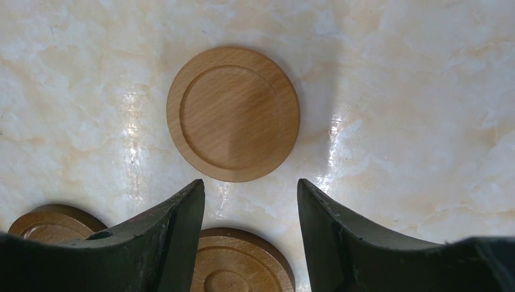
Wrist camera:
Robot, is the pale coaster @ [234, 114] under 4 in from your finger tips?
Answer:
Yes.
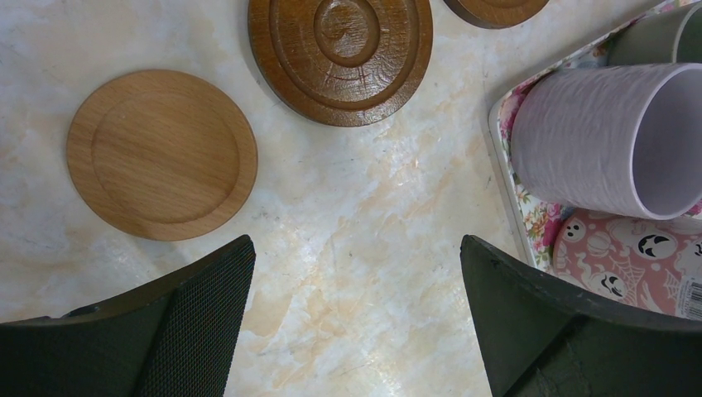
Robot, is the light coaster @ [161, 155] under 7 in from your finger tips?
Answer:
Yes.
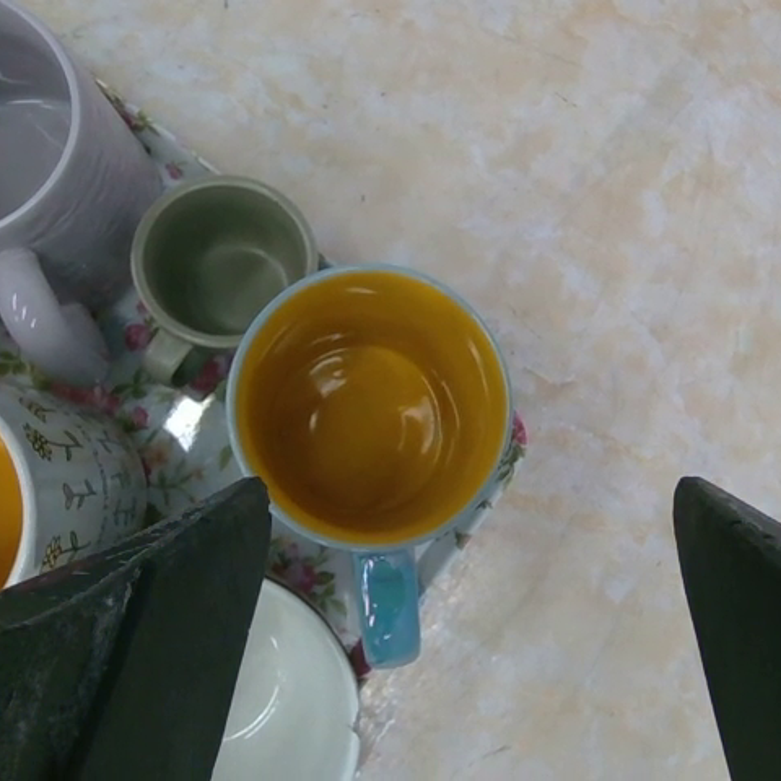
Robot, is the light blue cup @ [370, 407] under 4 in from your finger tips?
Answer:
No.
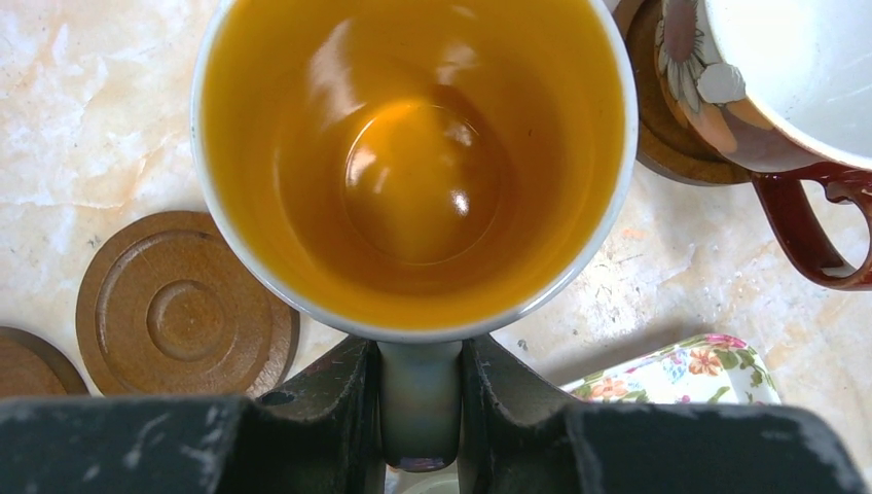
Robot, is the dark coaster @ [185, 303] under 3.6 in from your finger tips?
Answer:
No.
